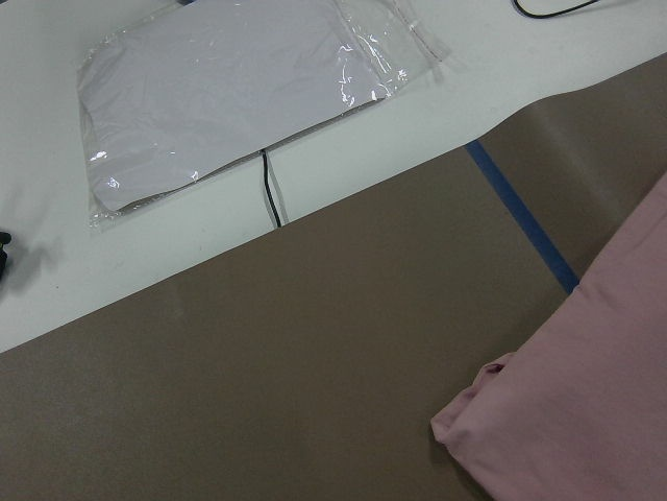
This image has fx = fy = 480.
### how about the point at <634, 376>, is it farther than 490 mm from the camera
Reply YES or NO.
NO.

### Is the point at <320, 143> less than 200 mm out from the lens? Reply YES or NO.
NO.

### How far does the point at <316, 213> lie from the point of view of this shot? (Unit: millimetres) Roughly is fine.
345 mm.

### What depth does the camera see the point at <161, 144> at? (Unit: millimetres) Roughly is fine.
552 mm.

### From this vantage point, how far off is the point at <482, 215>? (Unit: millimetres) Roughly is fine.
316 mm.

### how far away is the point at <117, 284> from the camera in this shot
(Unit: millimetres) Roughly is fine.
481 mm.

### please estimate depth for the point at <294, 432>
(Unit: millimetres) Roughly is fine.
283 mm.

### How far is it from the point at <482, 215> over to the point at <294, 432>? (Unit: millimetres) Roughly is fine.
179 mm.

